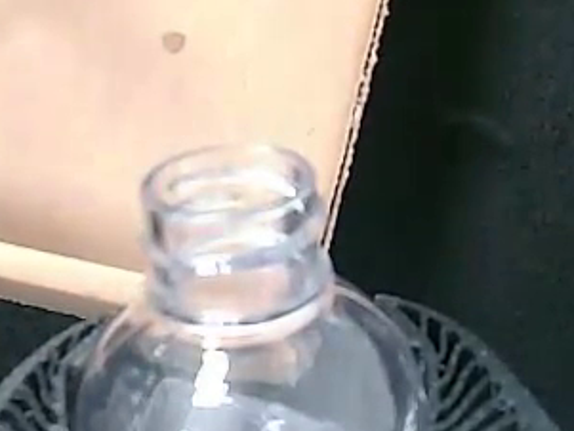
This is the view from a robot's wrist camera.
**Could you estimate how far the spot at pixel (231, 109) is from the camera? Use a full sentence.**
As far as I can tell, the spot at pixel (231, 109) is 22.1 centimeters from the camera.

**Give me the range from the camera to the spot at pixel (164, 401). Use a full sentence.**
The distance from the camera to the spot at pixel (164, 401) is 10.5 centimeters.

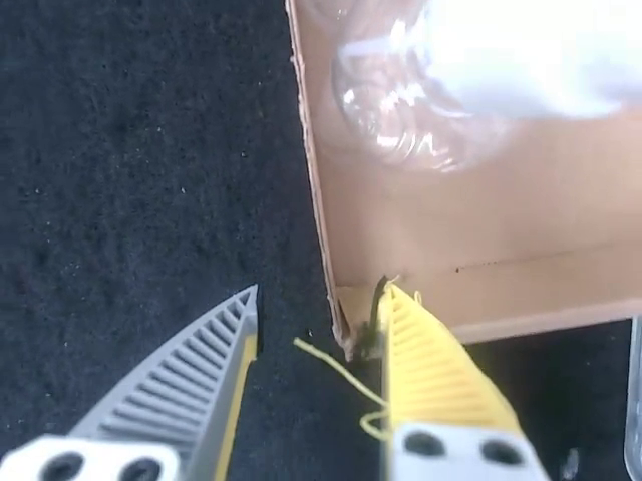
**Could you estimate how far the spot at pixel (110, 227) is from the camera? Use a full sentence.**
As far as I can tell, the spot at pixel (110, 227) is 17.2 centimeters from the camera.

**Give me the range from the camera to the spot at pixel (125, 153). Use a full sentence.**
The distance from the camera to the spot at pixel (125, 153) is 16.8 centimeters.

